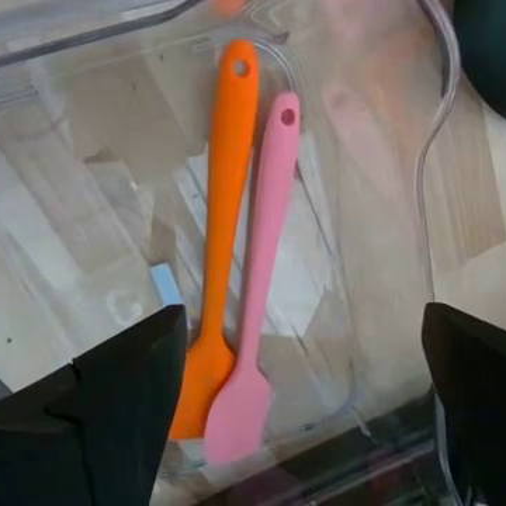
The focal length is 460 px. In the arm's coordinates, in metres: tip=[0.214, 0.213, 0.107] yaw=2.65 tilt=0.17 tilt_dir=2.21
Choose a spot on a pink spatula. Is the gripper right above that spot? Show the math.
Pink spatula: at (263, 267)
Where the gripper would land: (259, 190)
Offset right in the picture: about 0.002 m
Offset up in the picture: about -0.042 m
Picture right, in the arm's axes = (cos(yaw), sin(yaw)) = (cos(2.65), sin(2.65)) = (-0.882, 0.472)
Picture up, in the arm's axes = (-sin(yaw), cos(yaw)) = (-0.472, -0.882)
Move = offset right * picture right + offset up * picture up = 0.002 * (-0.882, 0.472) + (-0.042) * (-0.472, -0.882) = (0.018, 0.038) m
Target = tip + move = (0.214, 0.213) + (0.018, 0.038) = (0.232, 0.251) m
Length of the move = sqrt(0.018^2 + 0.038^2) = 0.042 m
Lined up (within 0.02 m)? 0.042 >= 0.02, so no
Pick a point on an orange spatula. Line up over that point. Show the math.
Orange spatula: at (222, 211)
Where the gripper would land: (259, 190)
Offset right in the picture: about -0.018 m
Offset up in the picture: about -0.009 m
Picture right, in the arm's axes = (cos(yaw), sin(yaw)) = (cos(2.65), sin(2.65)) = (-0.882, 0.472)
Picture up, in the arm's axes = (-sin(yaw), cos(yaw)) = (-0.472, -0.882)
Move = offset right * picture right + offset up * picture up = -0.018 * (-0.882, 0.472) + (-0.009) * (-0.472, -0.882) = (0.020, -0.001) m
Target = tip + move = (0.214, 0.213) + (0.020, -0.001) = (0.234, 0.212) m
Length of the move = sqrt(0.020^2 + (-0.001)^2) = 0.02002 m
Lined up already (within 0.02 m)? 0.02002 >= 0.02, so no
